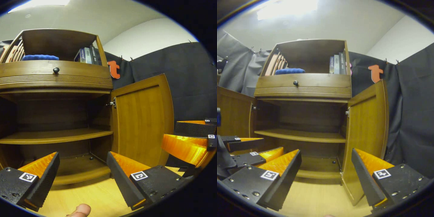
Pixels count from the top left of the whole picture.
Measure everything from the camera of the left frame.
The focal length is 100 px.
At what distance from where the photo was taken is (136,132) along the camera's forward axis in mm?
341

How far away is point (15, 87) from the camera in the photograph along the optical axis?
0.669ft

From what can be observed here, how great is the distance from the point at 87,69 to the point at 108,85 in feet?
0.397

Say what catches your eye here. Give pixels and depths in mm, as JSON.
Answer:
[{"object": "folded blue cloth", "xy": [39, 57], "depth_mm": 286}, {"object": "round black knob", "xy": [56, 70], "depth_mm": 294}]

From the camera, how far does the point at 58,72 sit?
1.009ft

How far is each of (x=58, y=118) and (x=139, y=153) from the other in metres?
0.534

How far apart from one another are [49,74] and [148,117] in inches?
15.47

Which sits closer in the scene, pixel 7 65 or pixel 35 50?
pixel 7 65

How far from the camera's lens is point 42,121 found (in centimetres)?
51.0

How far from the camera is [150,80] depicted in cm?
29.2

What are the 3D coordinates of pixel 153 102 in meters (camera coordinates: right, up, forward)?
(0.149, 0.021, 0.288)

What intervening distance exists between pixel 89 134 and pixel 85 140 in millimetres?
297

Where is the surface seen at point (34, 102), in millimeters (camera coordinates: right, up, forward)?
(-467, 45, 483)

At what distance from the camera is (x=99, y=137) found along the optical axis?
563mm

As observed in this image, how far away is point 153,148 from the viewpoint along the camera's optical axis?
27.4 centimetres

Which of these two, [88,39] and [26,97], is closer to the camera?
[26,97]

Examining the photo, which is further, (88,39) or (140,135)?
(88,39)

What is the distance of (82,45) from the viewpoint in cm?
56.8
